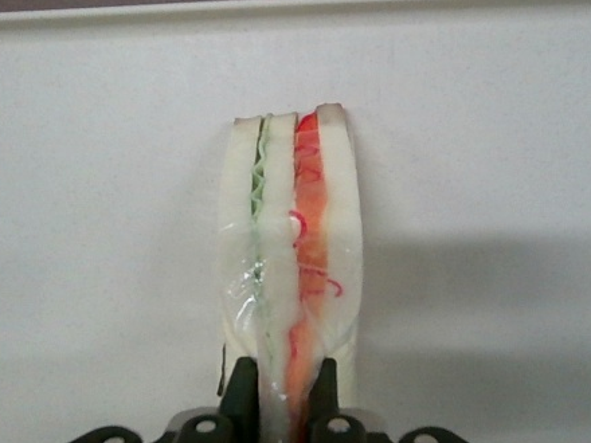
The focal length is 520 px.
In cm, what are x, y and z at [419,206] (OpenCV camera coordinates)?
(5.3, -0.7, 22.1)

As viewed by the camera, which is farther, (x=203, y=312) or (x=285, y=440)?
(x=203, y=312)

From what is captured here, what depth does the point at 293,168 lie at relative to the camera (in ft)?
0.557

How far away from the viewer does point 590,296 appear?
8.57 inches

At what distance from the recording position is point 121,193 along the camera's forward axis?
0.234 metres

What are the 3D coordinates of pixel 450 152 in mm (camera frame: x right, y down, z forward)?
(66, -29, 217)

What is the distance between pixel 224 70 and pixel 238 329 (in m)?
0.120

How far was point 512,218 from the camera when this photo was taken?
217mm

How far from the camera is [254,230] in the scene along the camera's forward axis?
15.5 centimetres

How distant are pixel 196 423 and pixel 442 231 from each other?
0.456ft

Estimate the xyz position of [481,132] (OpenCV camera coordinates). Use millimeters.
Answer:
(78, -38, 214)

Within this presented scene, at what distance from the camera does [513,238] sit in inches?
8.59

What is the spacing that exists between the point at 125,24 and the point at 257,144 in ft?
0.307

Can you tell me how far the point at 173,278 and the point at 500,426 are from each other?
16.1 centimetres

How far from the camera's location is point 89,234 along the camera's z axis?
0.238 meters

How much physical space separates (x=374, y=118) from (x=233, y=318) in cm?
11.0

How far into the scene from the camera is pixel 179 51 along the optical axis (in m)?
0.223

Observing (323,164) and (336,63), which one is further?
(336,63)

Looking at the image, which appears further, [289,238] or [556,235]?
[556,235]

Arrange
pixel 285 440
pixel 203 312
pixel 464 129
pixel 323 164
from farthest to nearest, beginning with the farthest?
1. pixel 203 312
2. pixel 464 129
3. pixel 323 164
4. pixel 285 440

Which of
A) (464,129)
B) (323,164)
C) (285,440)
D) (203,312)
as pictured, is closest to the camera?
(285,440)

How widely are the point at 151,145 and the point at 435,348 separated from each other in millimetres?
153

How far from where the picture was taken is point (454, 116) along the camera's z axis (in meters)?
0.215
